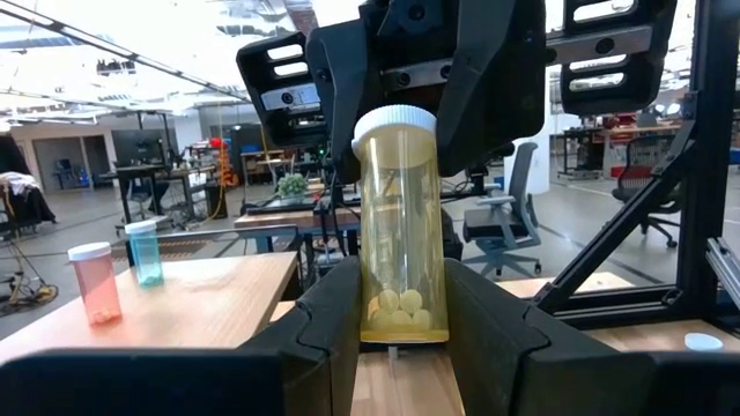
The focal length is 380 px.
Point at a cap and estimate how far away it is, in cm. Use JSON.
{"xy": [94, 250], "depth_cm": 27.8}
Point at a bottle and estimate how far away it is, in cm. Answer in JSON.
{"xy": [394, 143], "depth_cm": 11.3}
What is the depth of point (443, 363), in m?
0.439
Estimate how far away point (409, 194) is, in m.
0.109
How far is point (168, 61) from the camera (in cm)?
459.9
